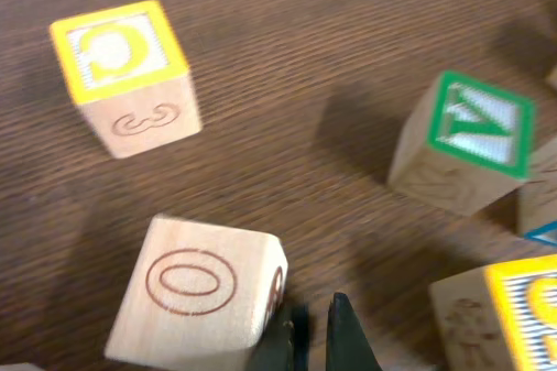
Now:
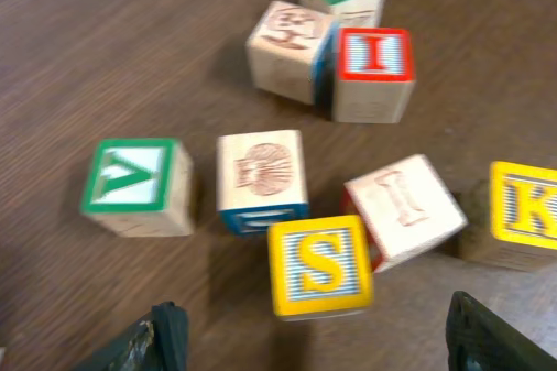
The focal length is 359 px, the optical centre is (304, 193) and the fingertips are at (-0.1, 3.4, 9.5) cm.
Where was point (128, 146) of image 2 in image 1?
[477, 90]
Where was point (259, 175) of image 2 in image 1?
out of view
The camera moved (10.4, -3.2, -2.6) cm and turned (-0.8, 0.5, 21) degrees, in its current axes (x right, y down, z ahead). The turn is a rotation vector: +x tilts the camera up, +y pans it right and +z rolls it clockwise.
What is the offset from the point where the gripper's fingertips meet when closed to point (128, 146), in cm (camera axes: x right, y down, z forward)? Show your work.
Match in image 1: (477, 90)
Lens distortion: small
With the camera's turn undone = (477, 90) rotated by (0.8, -0.5, -21) degrees = (425, 30)
Disparity in x = 425 - 128 = 297 px
Pixels from centre = 425 - 304 = 121 px
Depth = (focal length × move right - pixels from centre × move ahead) / disparity = (359 × 10.4 - 121 × (-2.6)) / 297 = (3733.6 - (-314.6)) / 297 = 4048.2 / 297 = 13.6 cm
Right of the camera = (x - centre x) × depth / focal length = (128 - 304) × 13.6 / 359 = -6.7 cm
Down from the camera = (y - centre y) × depth / focal length = (146 - 193) × 13.6 / 359 = -1.8 cm
Offset = (right, down, depth) - fingertips = (-6.7, -1.8, 13.6) - (-0.1, 3.4, 9.5) = (-6.6, -5.2, 4.1) cm
If I closed now, would that point be between the fingertips? no
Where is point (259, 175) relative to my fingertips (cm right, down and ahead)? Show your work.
Match in image 1: out of view, so can't triangulate
Depth by eye ≈ 12.8 cm
Right of the camera = (x - centre x) × depth / focal length = (259 - 304) × 12.8 / 359 = -1.6 cm
Down from the camera = (y - centre y) × depth / focal length = (175 - 193) × 12.8 / 359 = -0.6 cm
Offset = (right, down, depth) - fingertips = (-1.6, -0.6, 12.8) - (-0.1, 3.4, 9.5) = (-1.5, -4.0, 3.3) cm
If I closed now, would that point be between the fingertips? no
